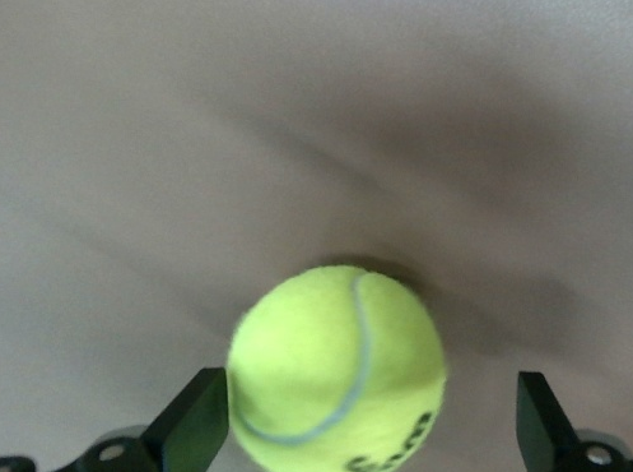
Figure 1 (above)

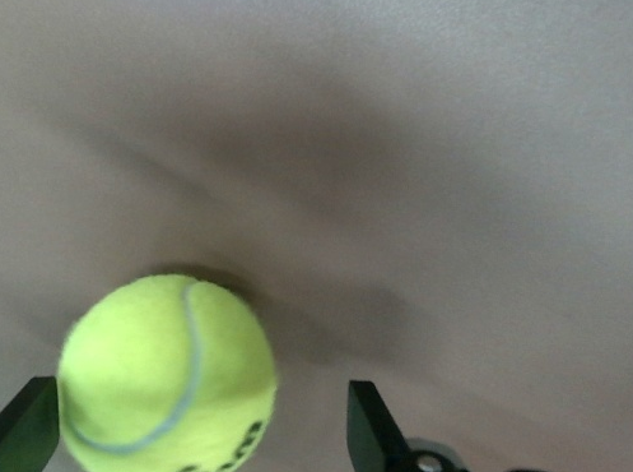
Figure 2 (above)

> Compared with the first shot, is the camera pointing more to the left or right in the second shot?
right
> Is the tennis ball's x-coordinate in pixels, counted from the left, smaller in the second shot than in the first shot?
yes
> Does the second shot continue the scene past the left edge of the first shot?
no
